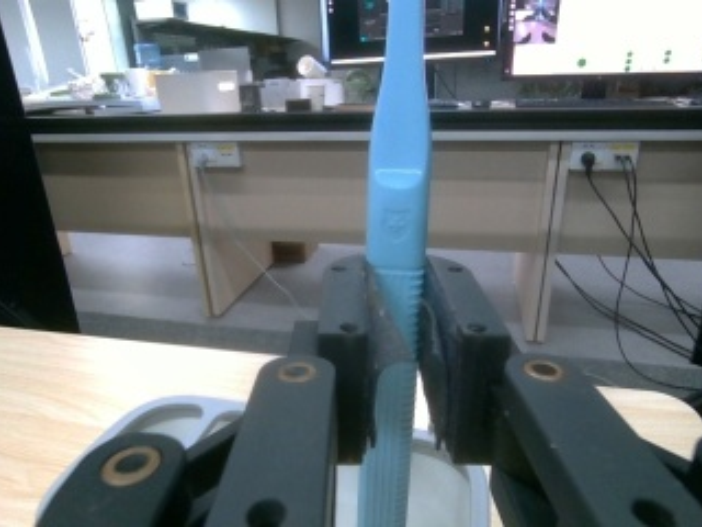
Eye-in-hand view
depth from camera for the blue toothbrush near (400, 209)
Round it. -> 0.1m
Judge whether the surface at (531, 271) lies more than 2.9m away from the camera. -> No
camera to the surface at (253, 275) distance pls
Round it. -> 2.1m
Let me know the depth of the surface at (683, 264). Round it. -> 1.8m
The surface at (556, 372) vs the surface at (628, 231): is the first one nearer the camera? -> Yes
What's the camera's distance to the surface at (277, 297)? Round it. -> 2.0m
